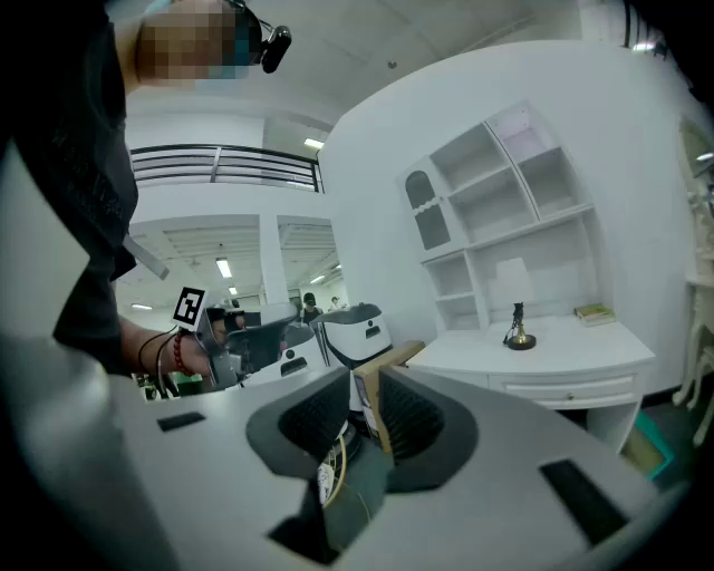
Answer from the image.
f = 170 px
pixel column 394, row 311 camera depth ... 157.9 cm.
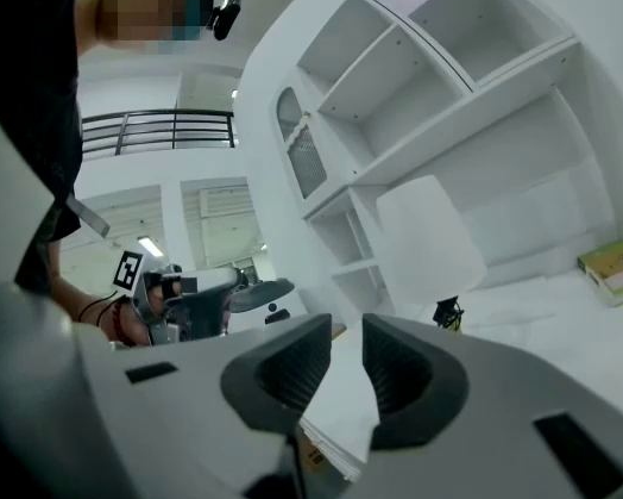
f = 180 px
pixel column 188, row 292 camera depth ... 21.7 cm.
